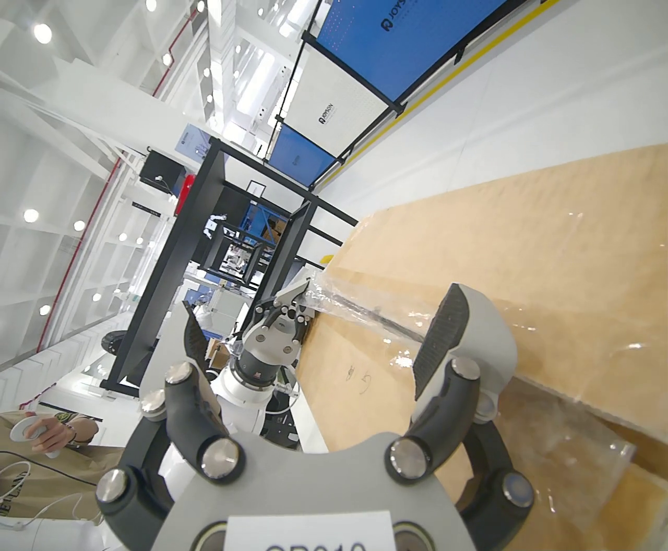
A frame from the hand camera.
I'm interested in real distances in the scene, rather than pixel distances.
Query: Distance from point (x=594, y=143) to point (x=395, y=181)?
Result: 122.8 cm or so.
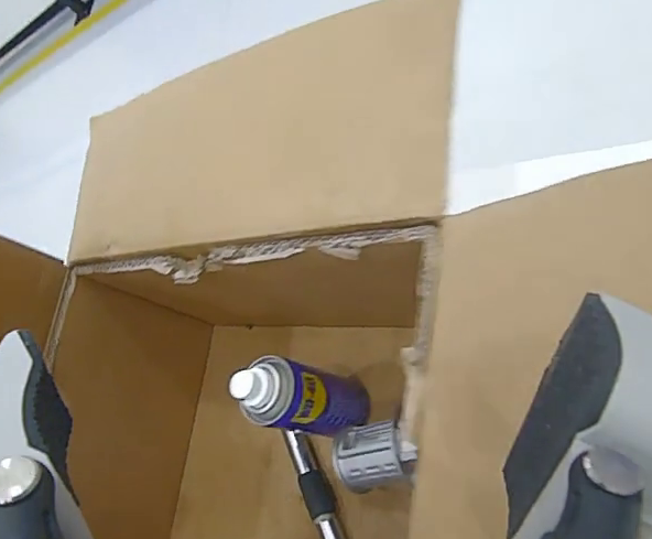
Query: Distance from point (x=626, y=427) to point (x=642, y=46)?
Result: 115.8 cm or so.
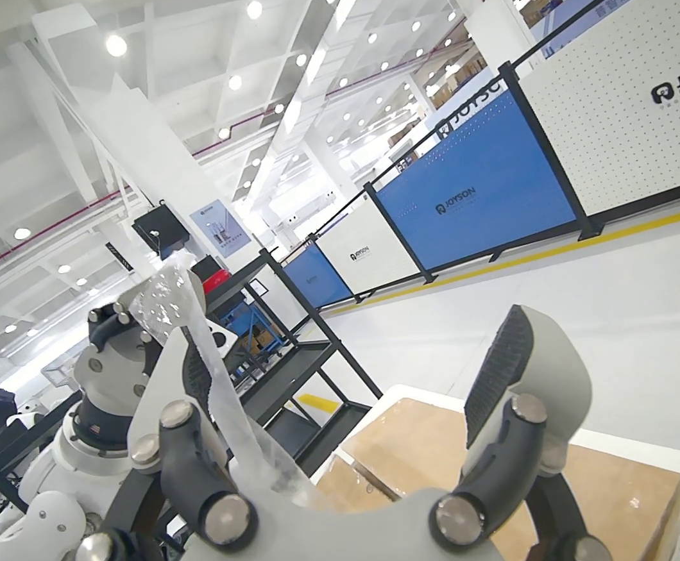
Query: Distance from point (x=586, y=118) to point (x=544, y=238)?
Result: 80.0 cm or so.
